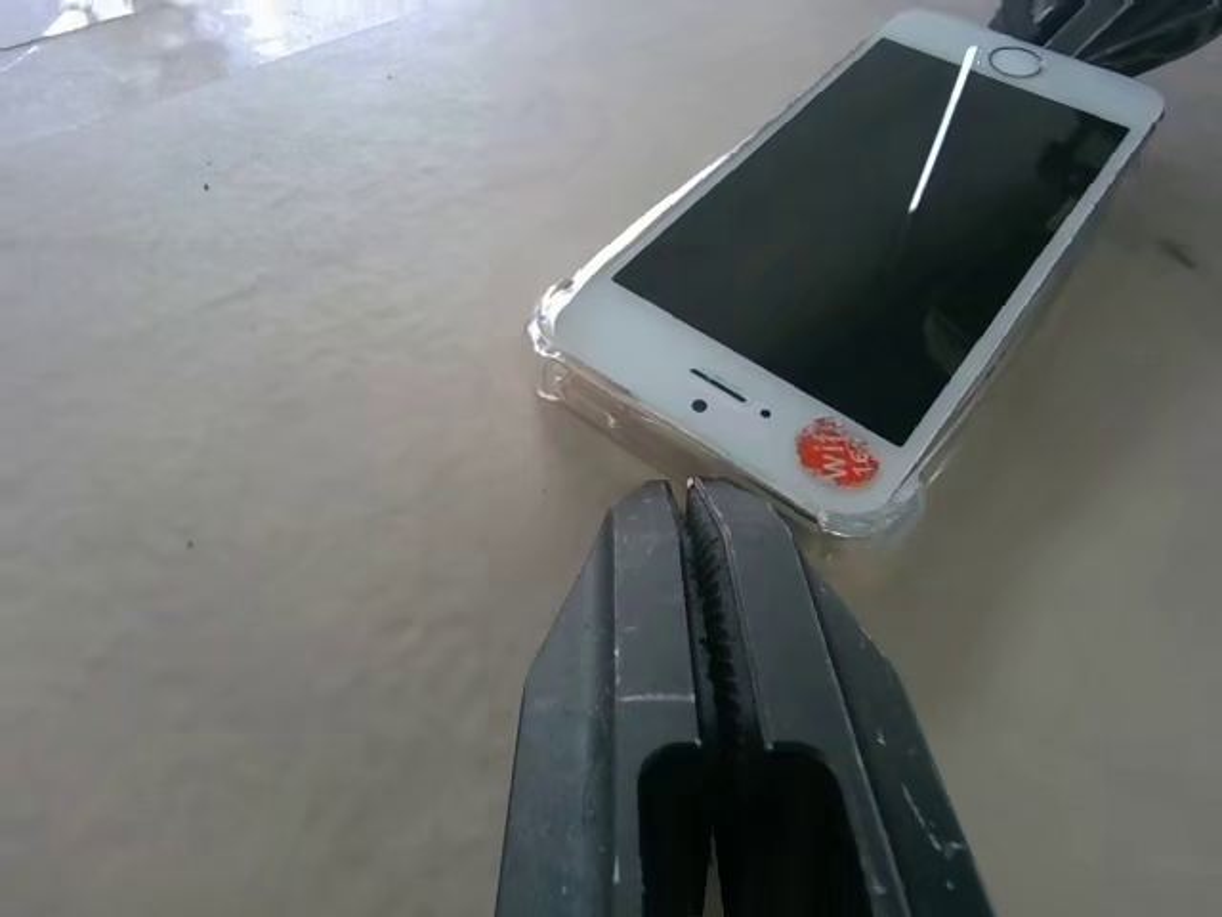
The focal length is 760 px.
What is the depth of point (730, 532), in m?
0.08
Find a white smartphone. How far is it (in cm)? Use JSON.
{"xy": [846, 363], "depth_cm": 11.2}
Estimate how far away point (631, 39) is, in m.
0.19
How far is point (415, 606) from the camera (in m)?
0.10
